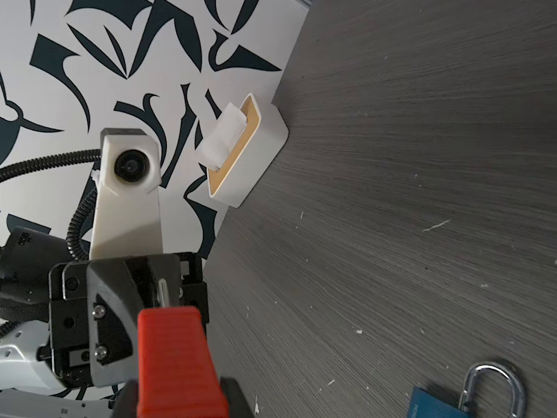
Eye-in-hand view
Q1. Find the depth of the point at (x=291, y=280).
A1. 18.7 in.

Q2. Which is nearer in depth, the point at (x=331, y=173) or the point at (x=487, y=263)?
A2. The point at (x=487, y=263).

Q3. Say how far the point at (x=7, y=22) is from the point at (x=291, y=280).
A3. 25.3 in.

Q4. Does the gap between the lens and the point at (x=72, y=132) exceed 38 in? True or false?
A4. False.

